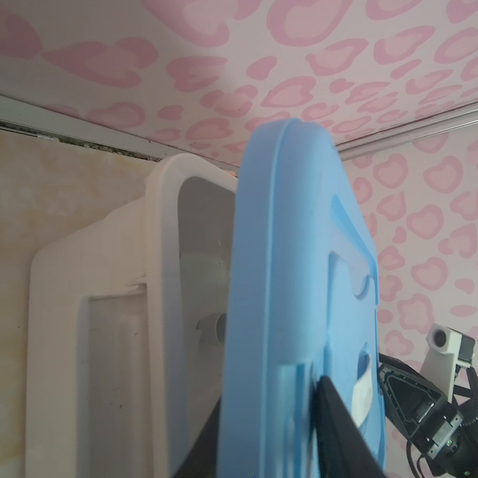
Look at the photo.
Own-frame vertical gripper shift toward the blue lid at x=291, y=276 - up
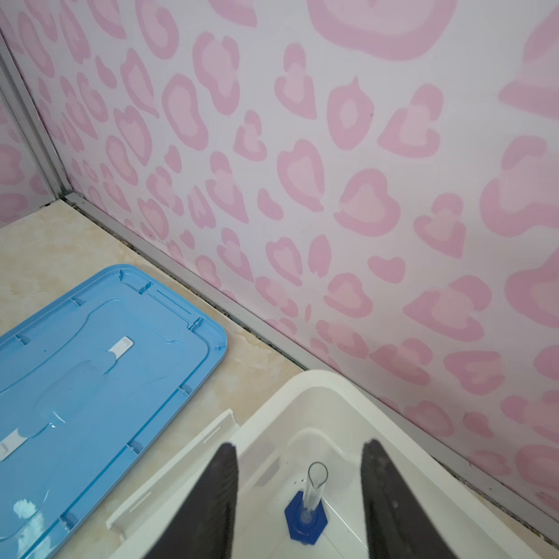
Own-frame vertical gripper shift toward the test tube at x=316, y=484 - down
